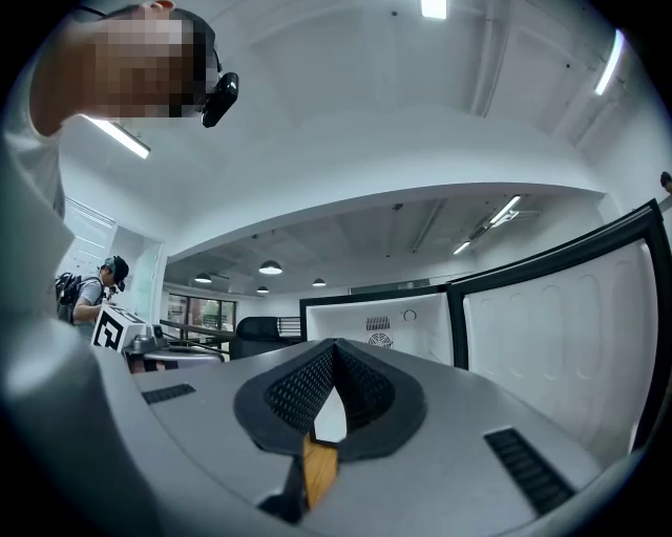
> What distance separates the spot at pixel x=200, y=173 from the open fridge at x=377, y=327 (feet)? Tell me briefly.
It comes to 12.5 feet.
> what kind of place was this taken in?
it's an indoor room with white walls and ceiling, like an office or lab.
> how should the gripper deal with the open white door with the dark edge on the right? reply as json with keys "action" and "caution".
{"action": "push it gently along its swing to close it", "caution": "keep the jaws and people's hands clear of the dark edge"}
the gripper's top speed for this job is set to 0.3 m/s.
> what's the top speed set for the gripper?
0.3 m/s
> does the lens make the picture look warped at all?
yes, it's a wide fisheye view with curved lines and dark corners.
> As seen in the photo, which lies farther from the camera: the spot at pixel x=375, y=336 or the spot at pixel x=251, y=147? Tell me briefly.
The spot at pixel x=251, y=147 lies farther out.
> Say which is more distant from the camera: the spot at pixel x=200, y=173 or the spot at pixel x=212, y=242. Tell me briefly.
Looks like the spot at pixel x=200, y=173.
> Tell me if the open fridge at x=377, y=327 is nearer to the camera than 0.8 feet. (yes/no)
No.
